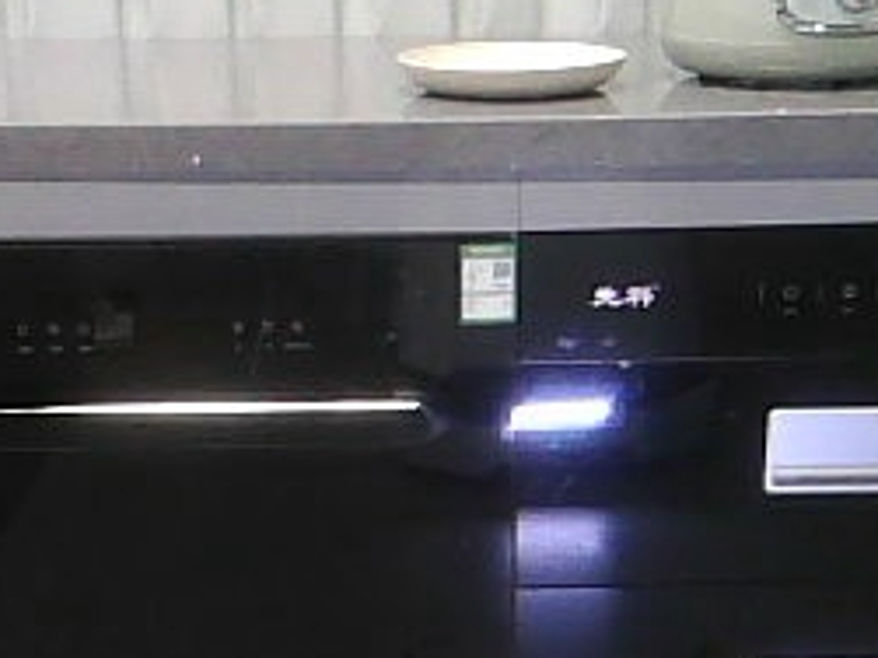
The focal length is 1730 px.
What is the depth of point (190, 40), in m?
1.904
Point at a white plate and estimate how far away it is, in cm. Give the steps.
Position in the image: (445, 68)
Edges: (407, 70), (617, 70)
Size in pixels = 617 - 407 = 210 px
Real size ≈ 17.1 cm
Distance = focal length × real size / size in pixels = 1730 × 17.1 / 210 = 140.9 cm
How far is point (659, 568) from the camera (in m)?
1.483
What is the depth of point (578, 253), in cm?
137.6
